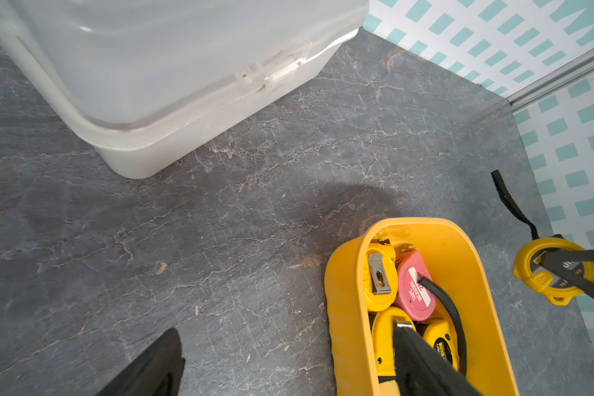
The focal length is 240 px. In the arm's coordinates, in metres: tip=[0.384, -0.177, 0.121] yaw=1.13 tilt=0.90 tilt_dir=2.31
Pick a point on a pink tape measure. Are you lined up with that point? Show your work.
Pink tape measure: pixel (416, 300)
Where the gripper would land if it went straight down: (225, 322)
Gap right in the image ≈ 0.187 m
Gap up in the image ≈ 0.015 m
Image right, in the arm's axes = (cos(yaw), sin(yaw)) = (cos(1.13), sin(1.13)) = (0.427, 0.904)
Image up, in the arm's axes = (-sin(yaw), cos(yaw)) = (-0.904, 0.427)
Move = gap right × image right + gap up × image up = 0.187 × (0.427, 0.904) + 0.015 × (-0.904, 0.427) = (0.066, 0.175) m
New position = tip + move = (0.384, -0.177) + (0.066, 0.175) = (0.450, -0.002) m
Distance to move = √(0.066² + 0.175²) = 0.187 m
Lined up (within 0.02 m)? 0.187 ≥ 0.02, so no
